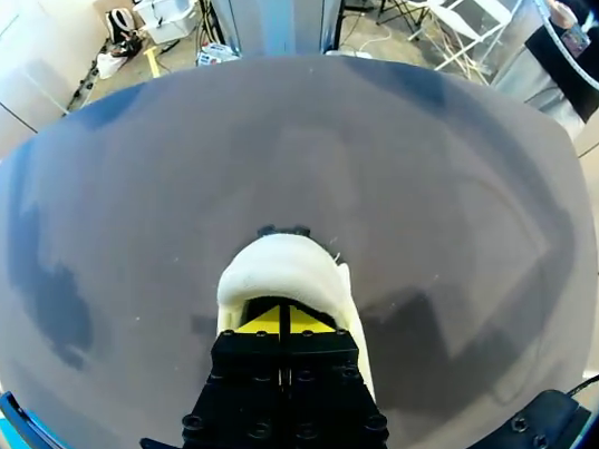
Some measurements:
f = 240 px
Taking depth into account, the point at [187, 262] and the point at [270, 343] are 14.2 centimetres apart.
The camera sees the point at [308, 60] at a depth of 24.6 centimetres.
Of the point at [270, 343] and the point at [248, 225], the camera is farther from the point at [248, 225].
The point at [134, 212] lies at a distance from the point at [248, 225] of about 12.5 centimetres.
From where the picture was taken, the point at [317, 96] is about 23.1 centimetres away.
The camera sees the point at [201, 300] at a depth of 18.2 centimetres.
